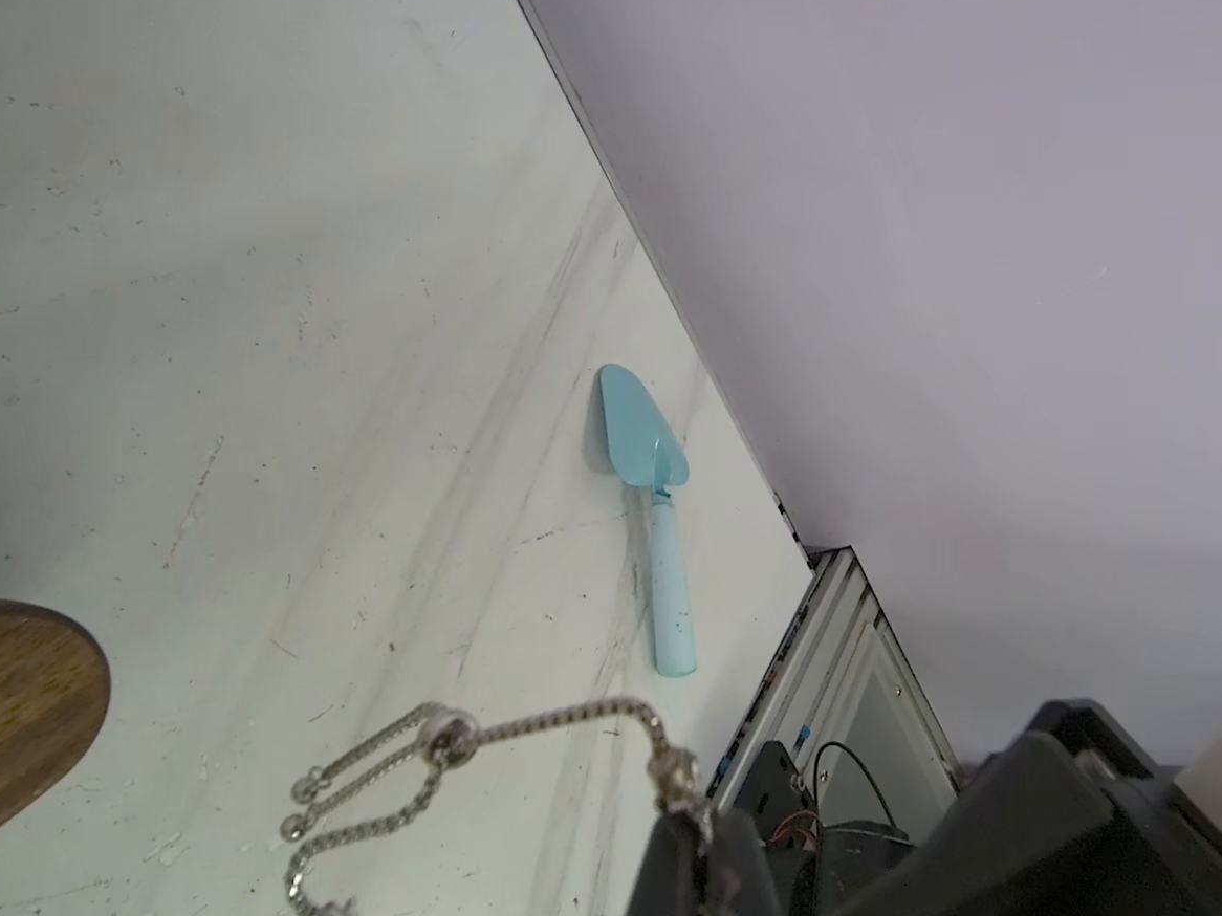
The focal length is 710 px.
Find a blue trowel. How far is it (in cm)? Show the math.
Location: (652, 465)
Endpoints: (629, 371), (695, 668)
Size in the image = √((695 − 629)² + (668 − 371)²) = 304 px
Real size ≈ 19.4 cm
Distance from the camera = focal length × real size / size in the image = 710 × 19.4 / 304 = 45.3 cm
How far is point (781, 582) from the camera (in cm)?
58.9
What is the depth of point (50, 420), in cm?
25.7
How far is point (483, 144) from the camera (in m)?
0.451
